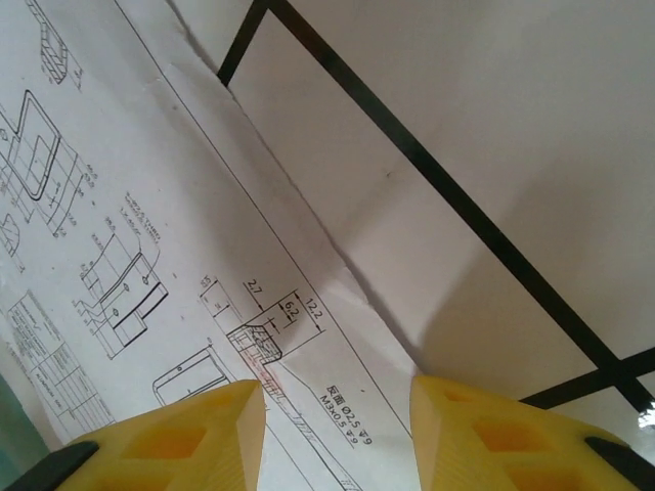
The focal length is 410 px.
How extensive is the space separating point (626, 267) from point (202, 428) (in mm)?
77

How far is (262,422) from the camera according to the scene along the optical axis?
9.3 centimetres

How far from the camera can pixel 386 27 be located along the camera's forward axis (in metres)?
0.07

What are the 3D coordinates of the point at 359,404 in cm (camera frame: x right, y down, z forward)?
(0.9, 4.2, 11.0)

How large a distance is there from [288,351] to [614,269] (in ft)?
0.27

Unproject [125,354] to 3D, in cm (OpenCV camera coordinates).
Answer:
(-8.5, 4.4, 17.0)

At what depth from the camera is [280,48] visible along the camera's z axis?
3.38 inches

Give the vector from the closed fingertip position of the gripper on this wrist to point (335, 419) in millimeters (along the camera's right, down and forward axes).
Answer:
(0, 15, 24)

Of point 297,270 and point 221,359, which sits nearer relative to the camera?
point 297,270

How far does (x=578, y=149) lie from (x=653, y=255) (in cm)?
2.1

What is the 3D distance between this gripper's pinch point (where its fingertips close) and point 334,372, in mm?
18

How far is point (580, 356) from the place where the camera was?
0.251ft

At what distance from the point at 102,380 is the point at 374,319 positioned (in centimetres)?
15.7

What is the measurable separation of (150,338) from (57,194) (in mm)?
66

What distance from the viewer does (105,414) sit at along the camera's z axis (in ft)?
0.67

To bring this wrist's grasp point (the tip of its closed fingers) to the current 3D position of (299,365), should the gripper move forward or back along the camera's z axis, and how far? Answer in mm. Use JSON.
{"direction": "forward", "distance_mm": 24}

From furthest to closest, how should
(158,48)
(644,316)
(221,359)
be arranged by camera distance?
(221,359) > (158,48) > (644,316)

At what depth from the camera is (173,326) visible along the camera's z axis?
0.14 metres

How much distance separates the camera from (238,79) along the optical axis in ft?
0.31

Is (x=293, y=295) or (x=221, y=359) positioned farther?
(x=221, y=359)

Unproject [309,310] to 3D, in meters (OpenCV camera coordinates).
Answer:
(-0.005, 0.016, 0.107)

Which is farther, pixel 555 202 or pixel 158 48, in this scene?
pixel 158 48

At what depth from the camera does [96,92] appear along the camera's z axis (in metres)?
0.12

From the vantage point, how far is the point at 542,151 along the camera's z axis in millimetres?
68

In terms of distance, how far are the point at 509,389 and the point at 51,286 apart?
7.65 inches

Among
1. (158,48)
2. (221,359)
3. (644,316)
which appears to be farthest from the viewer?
(221,359)

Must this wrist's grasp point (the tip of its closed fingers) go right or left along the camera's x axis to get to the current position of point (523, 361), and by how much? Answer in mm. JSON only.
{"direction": "right", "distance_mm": 38}
